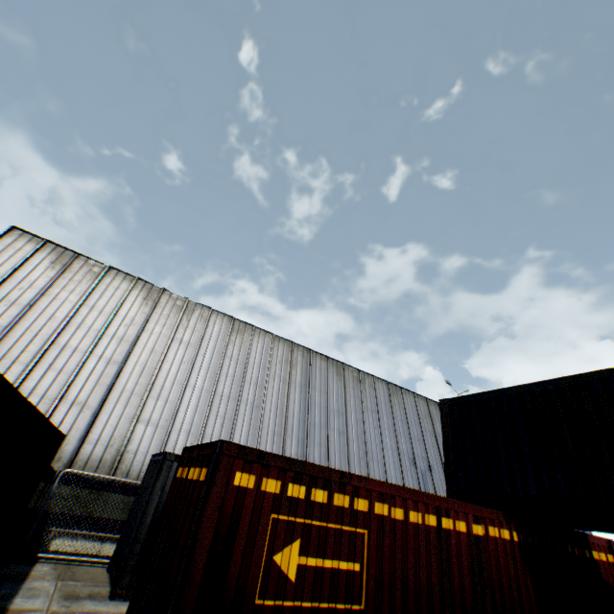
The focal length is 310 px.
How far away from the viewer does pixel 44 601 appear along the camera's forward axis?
609 centimetres

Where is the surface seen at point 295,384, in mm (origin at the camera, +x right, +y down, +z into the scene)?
(-740, 4768, 18953)

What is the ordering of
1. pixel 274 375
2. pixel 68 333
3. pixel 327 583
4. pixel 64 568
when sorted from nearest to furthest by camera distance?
pixel 327 583 → pixel 64 568 → pixel 68 333 → pixel 274 375

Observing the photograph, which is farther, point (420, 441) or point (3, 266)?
point (420, 441)

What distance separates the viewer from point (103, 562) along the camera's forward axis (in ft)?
31.1

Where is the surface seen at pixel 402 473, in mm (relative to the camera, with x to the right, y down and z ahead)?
(6054, 10556, 19469)

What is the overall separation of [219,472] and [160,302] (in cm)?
1470

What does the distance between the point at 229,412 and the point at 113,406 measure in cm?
513

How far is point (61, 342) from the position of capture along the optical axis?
13.3m

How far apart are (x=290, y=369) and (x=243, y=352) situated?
3.18m

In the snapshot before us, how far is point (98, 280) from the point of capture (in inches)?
618

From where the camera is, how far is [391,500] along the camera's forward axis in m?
5.73

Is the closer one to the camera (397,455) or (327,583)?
(327,583)

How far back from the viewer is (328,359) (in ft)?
71.8

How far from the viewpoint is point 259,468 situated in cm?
471

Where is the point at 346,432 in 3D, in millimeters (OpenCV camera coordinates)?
(2456, 7723, 18938)

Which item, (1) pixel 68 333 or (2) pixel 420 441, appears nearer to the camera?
(1) pixel 68 333

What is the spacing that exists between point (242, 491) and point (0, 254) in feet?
55.3

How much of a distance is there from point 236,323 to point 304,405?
6499 millimetres

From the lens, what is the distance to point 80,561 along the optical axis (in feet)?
30.0

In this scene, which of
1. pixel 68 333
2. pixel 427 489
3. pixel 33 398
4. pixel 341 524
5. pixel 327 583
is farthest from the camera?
pixel 427 489

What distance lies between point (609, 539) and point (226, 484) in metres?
11.8

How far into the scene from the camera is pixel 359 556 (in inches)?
196
